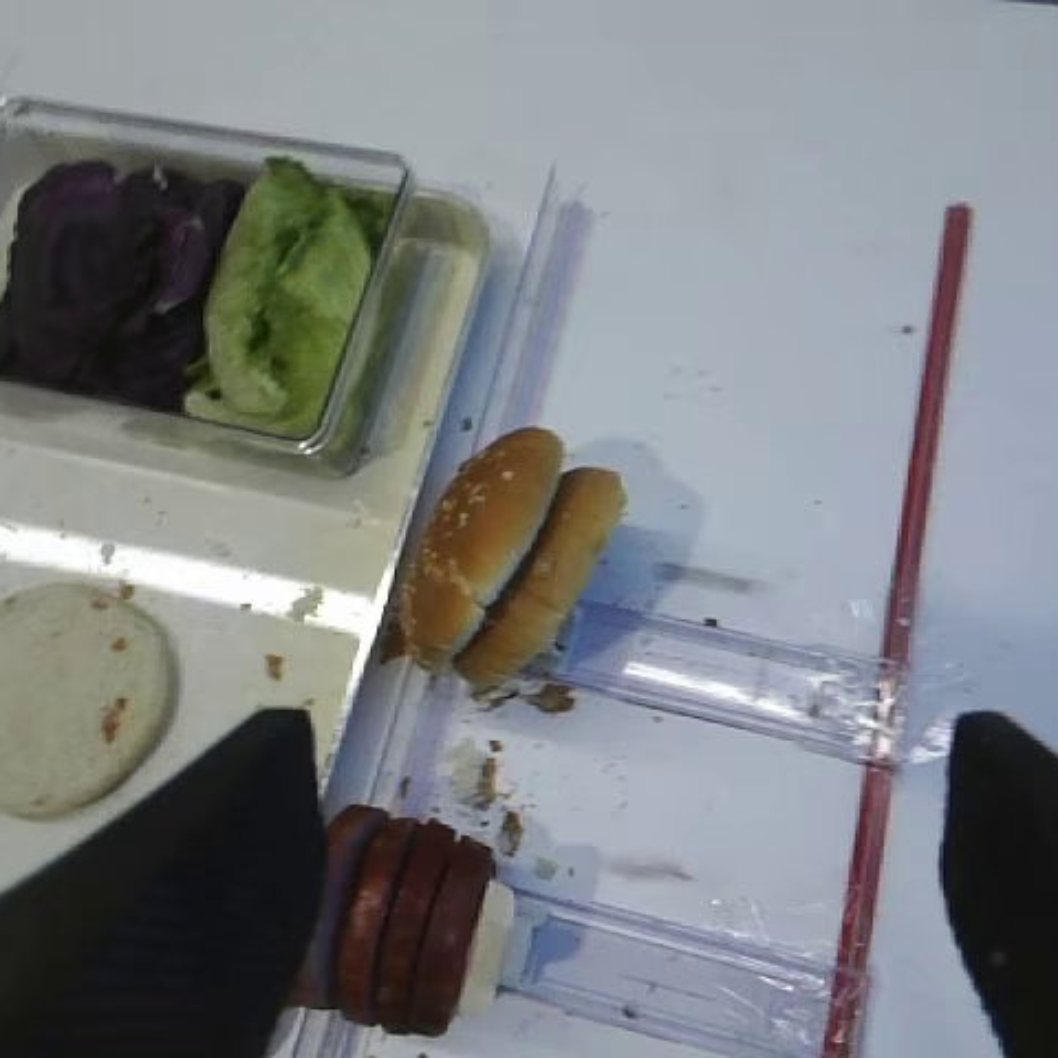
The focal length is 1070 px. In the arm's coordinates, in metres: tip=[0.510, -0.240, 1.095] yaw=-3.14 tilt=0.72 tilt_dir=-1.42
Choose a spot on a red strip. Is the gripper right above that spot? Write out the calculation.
Red strip: at (865, 869)
Where the gripper would land: (724, 848)
Gap right in the image ≈ 0.050 m
Gap up in the image ≈ -0.007 m
Image right, in the arm's axes = (cos(yaw), sin(yaw)) = (cos(-3.14), sin(-3.14)) = (-1.000, -0.002)
Image up, in the arm's axes = (-sin(yaw), cos(yaw)) = (0.002, -1.000)
Move = gap right · image right + gap up · image up = 0.050 · (-1.000, -0.002) + (-0.007) · (0.002, -1.000) = (-0.050, 0.007) m
Goal = tip + move = (0.510, -0.240) + (-0.050, 0.007) = (0.460, -0.233) m
Length of the move = √((-0.050)² + 0.007²) = 0.050 m
Lined up (within 0.02 m)? 0.050 ≥ 0.02, so no
